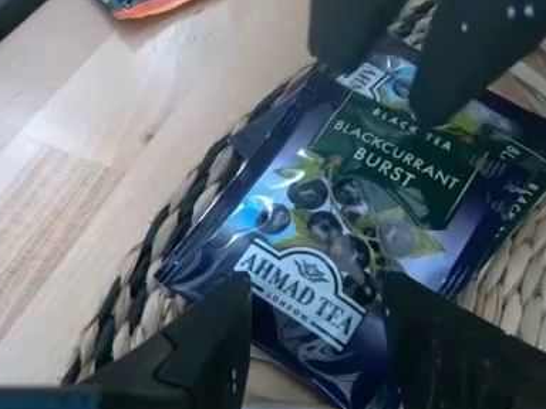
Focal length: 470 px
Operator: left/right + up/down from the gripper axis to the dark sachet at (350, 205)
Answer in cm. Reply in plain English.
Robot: Go 0.9 cm right and 2.0 cm up.
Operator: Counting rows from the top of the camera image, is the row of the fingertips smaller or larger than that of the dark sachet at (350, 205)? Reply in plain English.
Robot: The row number is larger for the fingertips.
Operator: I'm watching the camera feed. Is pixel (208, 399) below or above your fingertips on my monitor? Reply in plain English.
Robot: Pixel (208, 399) appears below the fingertips in the camera image.
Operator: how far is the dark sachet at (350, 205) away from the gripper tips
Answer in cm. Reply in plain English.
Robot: Around 2.9 cm to the dark sachet at (350, 205).
